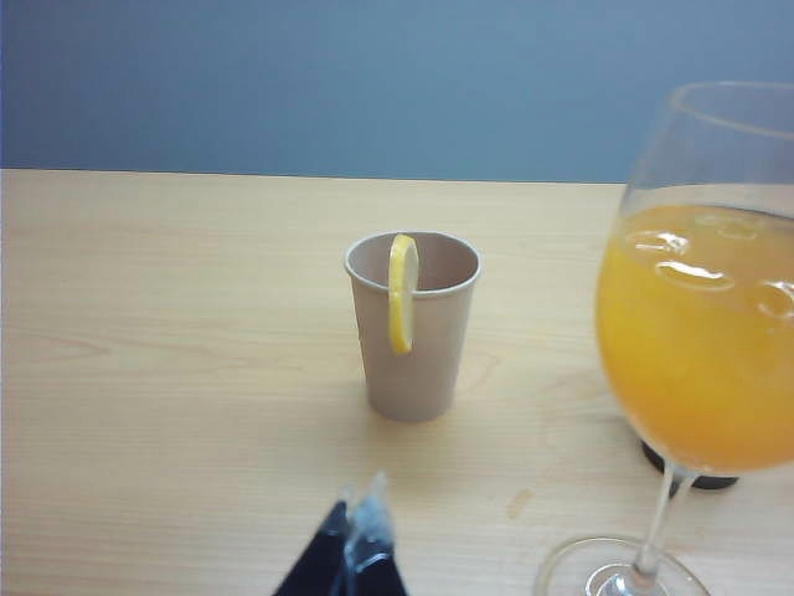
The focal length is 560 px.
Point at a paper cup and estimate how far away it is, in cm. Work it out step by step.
Position in the image: (410, 385)
Opposite edges: (359, 334), (467, 315)
Size in the image = √((467 - 359)² + (334 - 315)²) = 110 px
Physical size ≈ 5.8 cm
Depth = focal length · physical size / size in the image = 560 · 5.8 / 110 = 29.5 cm
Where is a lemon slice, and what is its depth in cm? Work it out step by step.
Position in the image: (403, 257)
Opposite edges: (403, 235), (403, 353)
Size in the image = 353 - 235 = 118 px
Physical size ≈ 5.4 cm
Depth = focal length · physical size / size in the image = 560 · 5.4 / 118 = 25.6 cm
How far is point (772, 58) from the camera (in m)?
0.616
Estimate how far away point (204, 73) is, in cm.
64.9
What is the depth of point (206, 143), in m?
0.691
